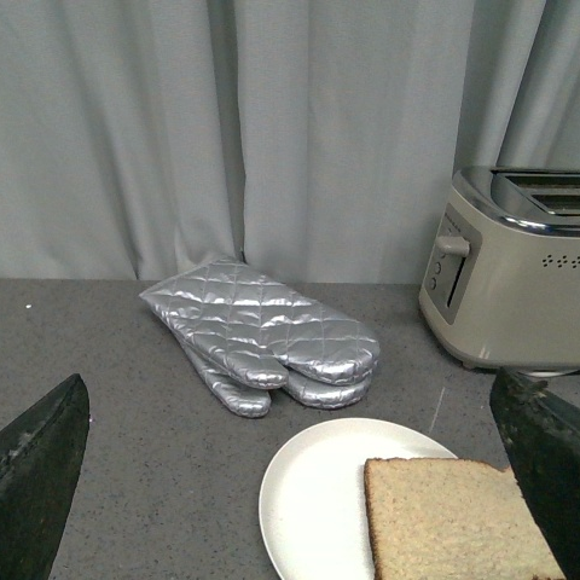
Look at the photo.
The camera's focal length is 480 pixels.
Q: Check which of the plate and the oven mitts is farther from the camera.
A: oven mitts
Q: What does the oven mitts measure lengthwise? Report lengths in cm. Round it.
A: 28
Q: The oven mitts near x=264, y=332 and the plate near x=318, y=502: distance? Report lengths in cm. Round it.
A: 20
